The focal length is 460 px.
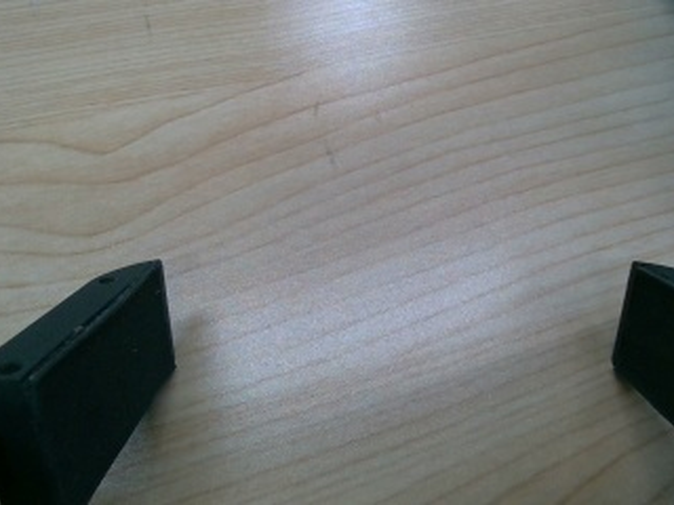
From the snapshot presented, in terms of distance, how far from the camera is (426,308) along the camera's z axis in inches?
4.02

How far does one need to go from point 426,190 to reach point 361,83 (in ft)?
0.133

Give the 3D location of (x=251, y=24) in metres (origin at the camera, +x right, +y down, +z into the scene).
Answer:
(-0.027, -0.072, 0.145)

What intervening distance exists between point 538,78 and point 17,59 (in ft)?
0.511

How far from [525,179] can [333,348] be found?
2.57 inches

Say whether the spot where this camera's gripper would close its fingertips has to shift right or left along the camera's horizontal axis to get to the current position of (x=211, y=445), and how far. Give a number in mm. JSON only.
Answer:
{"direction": "left", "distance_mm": 38}

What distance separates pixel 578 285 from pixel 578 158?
0.037 metres

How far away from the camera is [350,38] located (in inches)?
5.53

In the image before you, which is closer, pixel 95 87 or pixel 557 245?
pixel 557 245

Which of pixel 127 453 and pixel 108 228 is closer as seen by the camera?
pixel 127 453

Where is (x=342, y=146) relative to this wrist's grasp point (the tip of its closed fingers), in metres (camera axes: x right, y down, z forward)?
(-0.012, -0.036, 0.009)

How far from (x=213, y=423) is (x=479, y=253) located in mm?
69

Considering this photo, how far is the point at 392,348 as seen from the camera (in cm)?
9.8

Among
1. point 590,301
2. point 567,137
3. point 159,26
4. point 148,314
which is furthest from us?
point 159,26

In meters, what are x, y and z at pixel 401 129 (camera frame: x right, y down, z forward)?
(0.018, -0.034, 0.124)

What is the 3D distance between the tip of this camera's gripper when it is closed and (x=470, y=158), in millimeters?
39

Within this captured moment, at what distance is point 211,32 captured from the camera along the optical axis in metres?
0.143

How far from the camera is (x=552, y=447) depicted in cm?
8.9

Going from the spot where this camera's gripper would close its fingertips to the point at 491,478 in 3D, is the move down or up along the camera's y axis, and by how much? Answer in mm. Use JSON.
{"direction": "down", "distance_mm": 36}

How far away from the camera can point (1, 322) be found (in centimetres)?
10.2

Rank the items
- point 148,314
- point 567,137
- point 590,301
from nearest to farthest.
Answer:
point 148,314
point 590,301
point 567,137

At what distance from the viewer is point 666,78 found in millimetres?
130

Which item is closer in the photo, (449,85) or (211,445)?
(211,445)

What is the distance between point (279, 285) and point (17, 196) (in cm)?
7.2

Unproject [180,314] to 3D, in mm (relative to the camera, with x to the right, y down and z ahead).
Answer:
(-35, 14, 103)

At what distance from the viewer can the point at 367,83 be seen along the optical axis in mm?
132

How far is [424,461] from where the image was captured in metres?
0.089
